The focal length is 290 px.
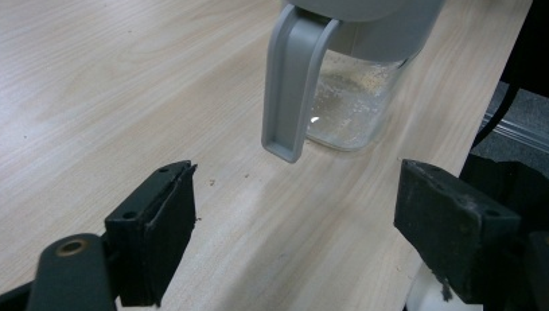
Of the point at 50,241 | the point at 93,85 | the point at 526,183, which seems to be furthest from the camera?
the point at 526,183

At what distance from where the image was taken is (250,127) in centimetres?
20.1

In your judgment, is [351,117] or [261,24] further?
[261,24]

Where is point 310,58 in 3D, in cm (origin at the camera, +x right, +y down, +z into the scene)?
(1.4, -3.9, 11.6)

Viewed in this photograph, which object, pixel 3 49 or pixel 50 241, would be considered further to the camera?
pixel 3 49

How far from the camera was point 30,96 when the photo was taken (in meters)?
0.210

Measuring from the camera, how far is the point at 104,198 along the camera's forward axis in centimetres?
16.4

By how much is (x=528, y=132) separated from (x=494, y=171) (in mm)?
794

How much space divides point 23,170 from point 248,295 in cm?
15.4

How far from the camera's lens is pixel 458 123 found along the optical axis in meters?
0.210

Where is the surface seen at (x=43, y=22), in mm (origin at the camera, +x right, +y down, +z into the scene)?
(-215, -124, 270)

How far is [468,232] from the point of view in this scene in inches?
2.64

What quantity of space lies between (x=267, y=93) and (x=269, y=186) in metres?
0.061

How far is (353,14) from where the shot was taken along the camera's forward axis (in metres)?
0.107

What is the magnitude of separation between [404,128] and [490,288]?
0.154m

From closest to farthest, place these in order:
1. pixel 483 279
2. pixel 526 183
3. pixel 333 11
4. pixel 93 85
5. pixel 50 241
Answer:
pixel 483 279 < pixel 333 11 < pixel 50 241 < pixel 93 85 < pixel 526 183

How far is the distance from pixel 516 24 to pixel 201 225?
1.200ft

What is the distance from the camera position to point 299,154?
0.150 meters

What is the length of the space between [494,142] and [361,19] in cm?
100.1

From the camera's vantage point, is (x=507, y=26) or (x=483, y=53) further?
(x=507, y=26)

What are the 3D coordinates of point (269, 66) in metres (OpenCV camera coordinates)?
(-0.002, -0.038, 0.124)

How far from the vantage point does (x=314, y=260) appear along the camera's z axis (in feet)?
0.486

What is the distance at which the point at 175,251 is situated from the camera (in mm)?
84
